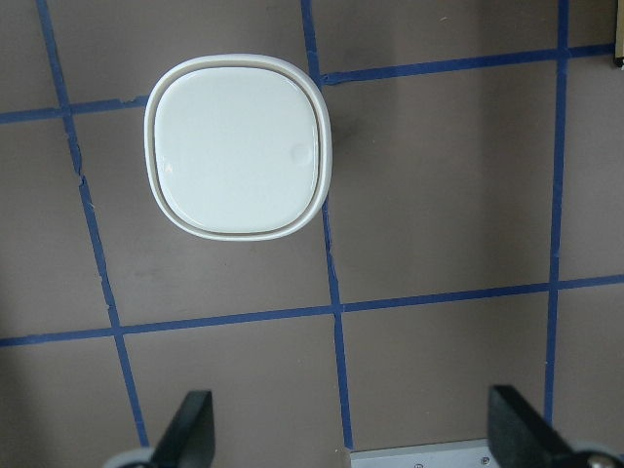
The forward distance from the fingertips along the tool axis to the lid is 16.3 centimetres.
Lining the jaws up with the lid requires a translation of 6.4 centimetres left and 10.3 centimetres up.
